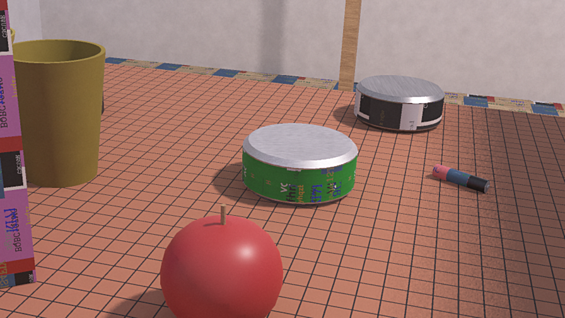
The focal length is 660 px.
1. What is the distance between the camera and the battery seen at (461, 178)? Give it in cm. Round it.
51
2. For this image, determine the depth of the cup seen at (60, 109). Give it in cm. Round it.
45
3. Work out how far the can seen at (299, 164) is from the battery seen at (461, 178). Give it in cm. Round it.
14
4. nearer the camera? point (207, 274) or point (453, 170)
point (207, 274)
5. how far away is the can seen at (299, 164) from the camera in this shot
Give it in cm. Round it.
45
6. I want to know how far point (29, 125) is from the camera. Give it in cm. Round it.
45
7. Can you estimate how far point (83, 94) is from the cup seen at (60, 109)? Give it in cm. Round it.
2
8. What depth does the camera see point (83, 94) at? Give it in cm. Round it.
45
